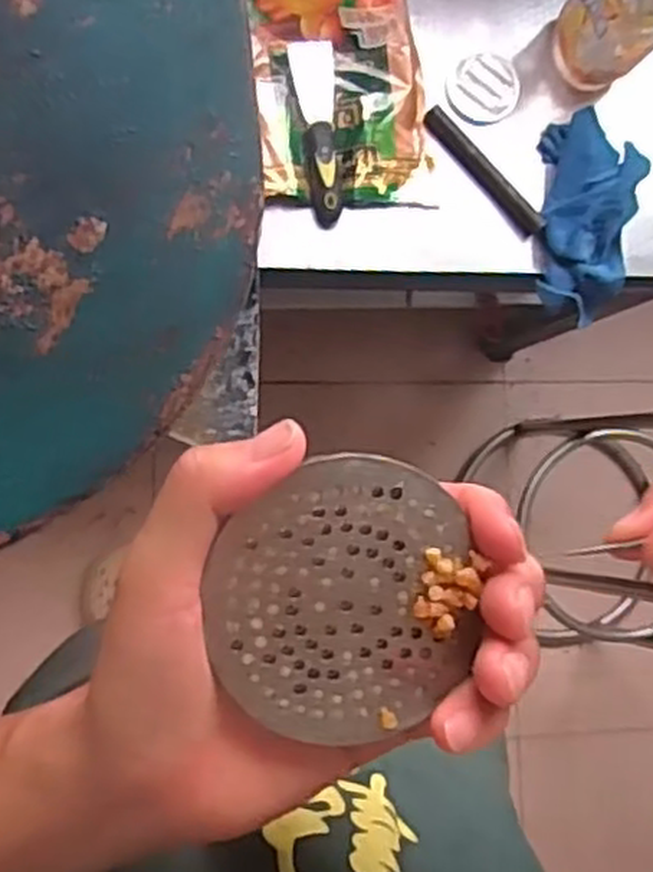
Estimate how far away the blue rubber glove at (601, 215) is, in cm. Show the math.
Endpoints: (589, 105), (589, 324)
Actual span ≈ 25.3 cm
Apparent span = 324 − 105 = 219 px
Focal length ≈ 900 px
Depth = focal length × actual span / apparent span = 900 × 25.3 / 219 = 104.0 cm
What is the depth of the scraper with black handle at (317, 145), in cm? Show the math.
Endpoints: (310, 40), (323, 229)
Actual span ≈ 21.2 cm
Apparent span = √((323 − 310)² + (229 − 40)²) = 189 px
Depth = focal length × actual span / apparent span = 900 × 21.2 / 189 = 101.0 cm
